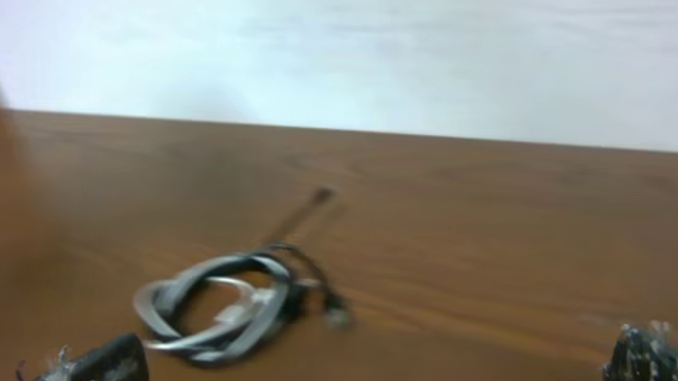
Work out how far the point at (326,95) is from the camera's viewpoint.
Roughly 65.7 centimeters.
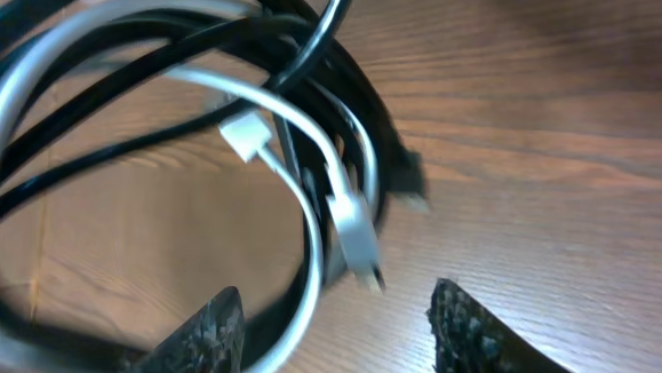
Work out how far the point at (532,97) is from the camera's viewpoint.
Roughly 22.6 centimeters.
